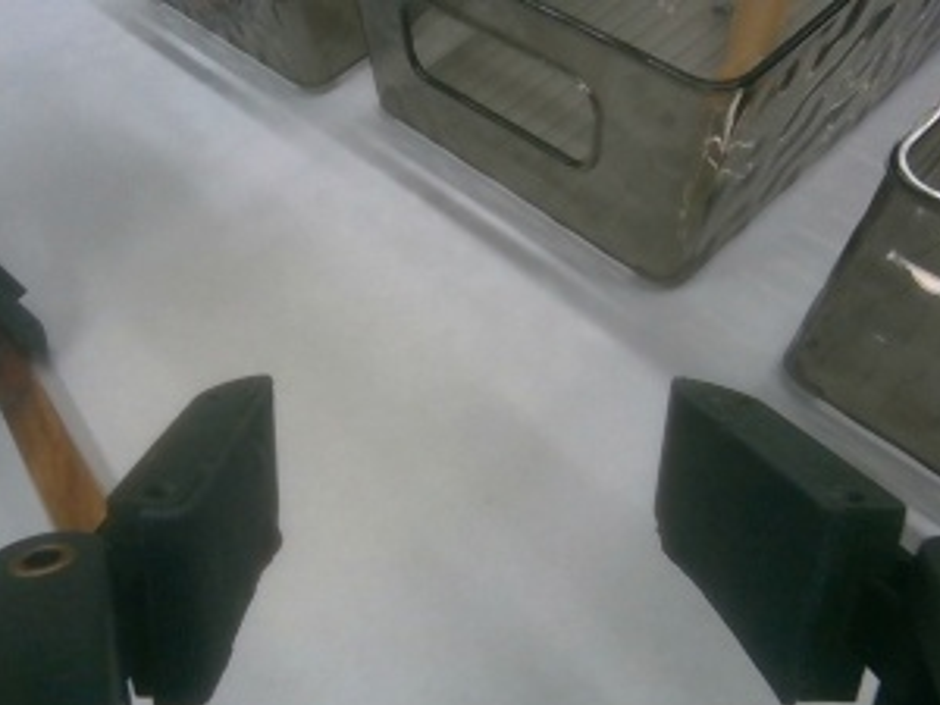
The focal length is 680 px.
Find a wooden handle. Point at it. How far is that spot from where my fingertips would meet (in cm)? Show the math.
Where the fingertips would meet: pixel (460, 416), depth ≈ 11.2 cm
Wooden handle: pixel (73, 496), depth ≈ 20.8 cm
Forward = object depth − fingertip depth = 20.8 − 11.2 = 9.6 cm
Right of the fingertips ≈ -11.1 cm
Down from the fingertips ≈ 3.0 cm
Distance = √(forward² + right² + down²) = √(9.6² + (-11.1)² + 3.0²) = 15.0 cm
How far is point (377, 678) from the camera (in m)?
0.17
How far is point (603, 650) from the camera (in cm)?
16.7
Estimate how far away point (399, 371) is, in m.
0.22
